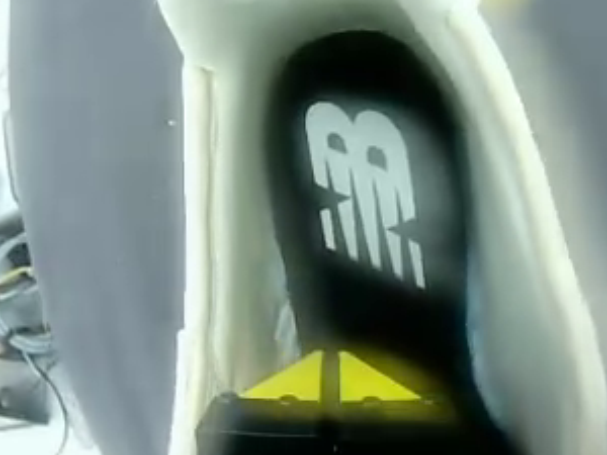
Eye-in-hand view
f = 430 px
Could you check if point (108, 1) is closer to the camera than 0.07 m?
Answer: nope
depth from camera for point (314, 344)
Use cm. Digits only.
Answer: 13.1
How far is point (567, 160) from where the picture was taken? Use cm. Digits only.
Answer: 14.2
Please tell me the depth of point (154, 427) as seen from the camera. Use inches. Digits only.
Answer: 7.7
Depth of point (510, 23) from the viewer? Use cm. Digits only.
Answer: 14.1
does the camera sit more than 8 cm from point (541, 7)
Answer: yep
